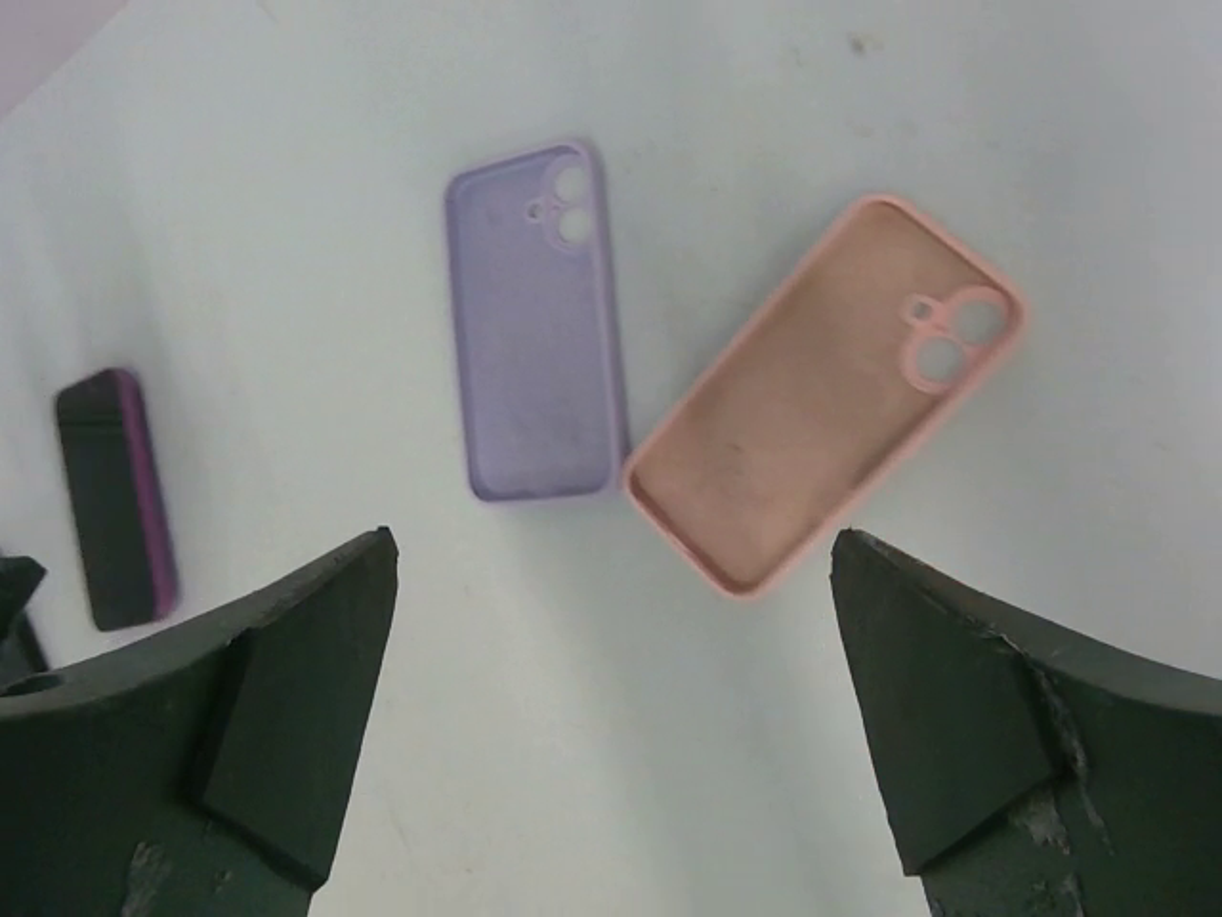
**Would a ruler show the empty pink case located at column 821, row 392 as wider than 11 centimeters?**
No.

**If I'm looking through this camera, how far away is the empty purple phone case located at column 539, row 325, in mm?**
Close to 327 millimeters.

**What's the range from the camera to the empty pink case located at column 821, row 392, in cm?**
The depth is 27.9 centimeters.

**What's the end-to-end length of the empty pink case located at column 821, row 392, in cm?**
15.1 centimeters end to end.

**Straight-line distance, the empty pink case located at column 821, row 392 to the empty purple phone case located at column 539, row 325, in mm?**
I get 125 millimeters.

